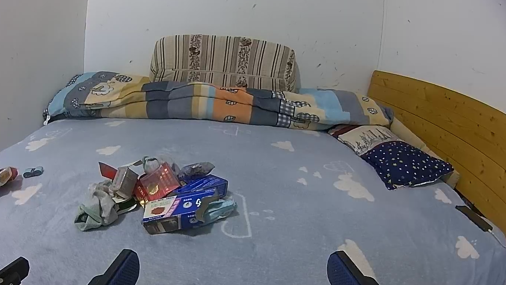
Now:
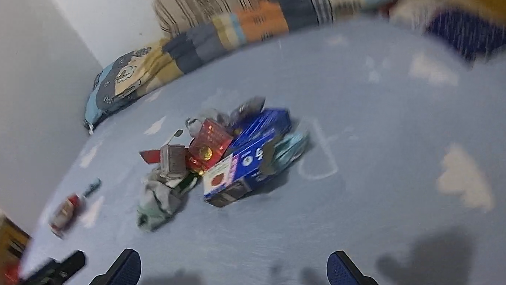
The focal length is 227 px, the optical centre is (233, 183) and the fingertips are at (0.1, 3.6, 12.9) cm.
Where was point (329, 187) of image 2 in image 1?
[242, 245]
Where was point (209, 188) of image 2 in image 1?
[148, 214]
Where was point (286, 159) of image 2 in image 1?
[215, 215]
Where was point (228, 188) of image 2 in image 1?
[165, 219]
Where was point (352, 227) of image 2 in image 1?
[254, 275]
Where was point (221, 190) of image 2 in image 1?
[159, 219]
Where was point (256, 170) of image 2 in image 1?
[193, 213]
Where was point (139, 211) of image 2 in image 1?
[82, 209]
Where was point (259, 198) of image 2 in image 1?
[184, 237]
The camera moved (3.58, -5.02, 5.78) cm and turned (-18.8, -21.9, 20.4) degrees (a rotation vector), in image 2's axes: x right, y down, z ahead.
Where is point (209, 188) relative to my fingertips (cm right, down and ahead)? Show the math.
In image 1: (148, 214)
Lens distortion: too large to triangulate
Estimated depth ≈ 29.5 cm
Right of the camera = (x − centre x) × depth / focal length = (209 − 233) × 29.5 / 227 = -3.1 cm
Down from the camera = (y − centre y) × depth / focal length = (188 − 183) × 29.5 / 227 = 0.6 cm
From the fingertips = (right, down, depth) − fingertips = (-3.1, 0.6, 29.5) − (0.1, 3.6, 12.9) = (-3.2, -3.0, 16.6) cm
Between the fingers? no
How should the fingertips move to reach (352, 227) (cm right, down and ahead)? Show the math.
In image 1: (254, 275)
Lens distortion: large, but it has little effect on this depth
Corrected for the turn = (254, 275) rotated by (18.8, 21.9, -20.4) degrees = (364, 173)
Parallax in y = 173 − 227 = -54 px
Pixels from centre = 173 − 183 = -10 px
Depth = (focal length × move down − pixels from centre × move ahead) / parallax = (227 × (-5.02) − (-10) × 5.78) / (-54) = (-1139.54 − (-57.8)) / (-54) = -1081.74 / (-54) = 20.0 cm
Right of the camera ≈ 11.9 cm
Down from the camera ≈ 4.3 cm
From the fingertips = (right, down, depth) − fingertips = (11.9, 4.3, 20.0) − (0.1, 3.6, 12.9) = (11.8, 0.7, 7.1) cm
Between the fingers? no
